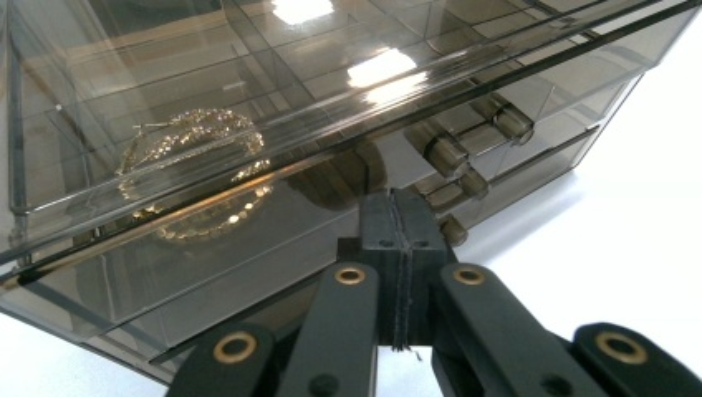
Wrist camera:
extra depth of pixel (558, 126) over pixel (451, 311)	9.3 centimeters
pixel (509, 300) distance from lens	6.4 centimeters
range to pixel (668, 63)	28.6 centimeters
sensor-to-pixel (639, 368) distance	5.2 centimeters
